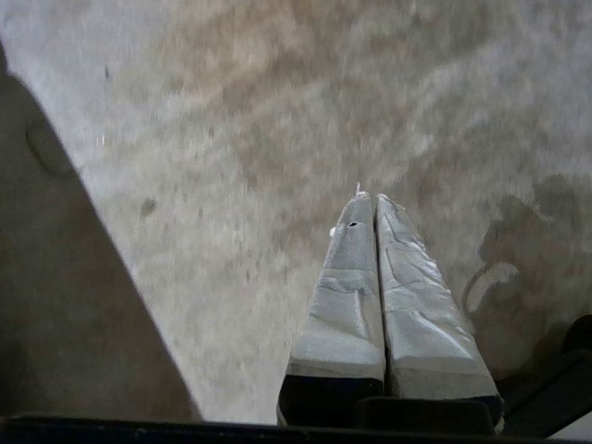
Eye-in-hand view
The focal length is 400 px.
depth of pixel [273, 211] About 55.9 centimeters
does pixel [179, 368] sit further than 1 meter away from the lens No
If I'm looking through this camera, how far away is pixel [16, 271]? About 61.2 centimeters
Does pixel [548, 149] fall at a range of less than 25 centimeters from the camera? No
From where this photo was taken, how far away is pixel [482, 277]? About 52.6 centimeters
